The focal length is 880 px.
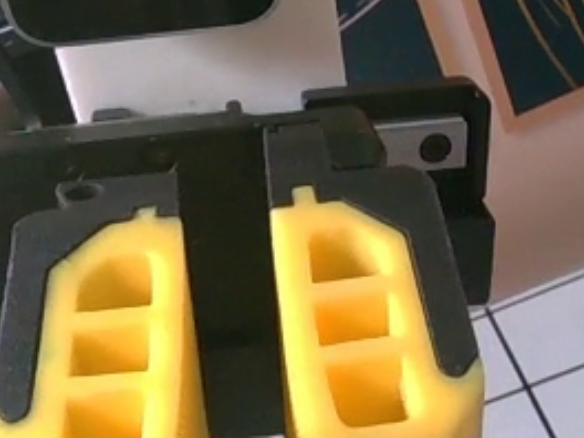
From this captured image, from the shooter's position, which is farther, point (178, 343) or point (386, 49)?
point (386, 49)

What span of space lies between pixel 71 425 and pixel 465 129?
92mm

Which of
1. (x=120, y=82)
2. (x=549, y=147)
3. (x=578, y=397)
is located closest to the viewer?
(x=120, y=82)

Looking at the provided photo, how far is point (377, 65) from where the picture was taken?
27.87 inches

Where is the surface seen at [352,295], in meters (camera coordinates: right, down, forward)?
(0.008, 0.011, 0.120)

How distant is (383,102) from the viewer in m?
0.166

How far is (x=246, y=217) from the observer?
0.156 m

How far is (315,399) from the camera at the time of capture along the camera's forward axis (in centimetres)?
10.9

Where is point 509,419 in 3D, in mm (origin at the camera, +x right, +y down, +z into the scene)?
(151, 139, 605)

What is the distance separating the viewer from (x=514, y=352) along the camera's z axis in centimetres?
66.2

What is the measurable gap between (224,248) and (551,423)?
0.487 m

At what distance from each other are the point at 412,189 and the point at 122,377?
2.04 inches

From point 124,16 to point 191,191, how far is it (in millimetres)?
34

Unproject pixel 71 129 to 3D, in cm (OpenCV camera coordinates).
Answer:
(-3.9, -1.6, 15.6)

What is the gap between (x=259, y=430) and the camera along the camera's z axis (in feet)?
0.536

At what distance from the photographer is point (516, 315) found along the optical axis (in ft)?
2.294

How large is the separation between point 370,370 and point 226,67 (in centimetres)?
7.1

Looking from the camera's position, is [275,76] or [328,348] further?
[275,76]

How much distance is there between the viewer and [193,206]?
15.5cm

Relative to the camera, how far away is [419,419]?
4.21 inches

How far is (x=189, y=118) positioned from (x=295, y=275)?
4.8 centimetres

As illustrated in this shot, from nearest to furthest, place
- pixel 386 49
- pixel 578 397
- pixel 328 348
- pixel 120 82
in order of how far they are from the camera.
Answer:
pixel 328 348 → pixel 120 82 → pixel 578 397 → pixel 386 49

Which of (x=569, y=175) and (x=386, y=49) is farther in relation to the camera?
(x=569, y=175)
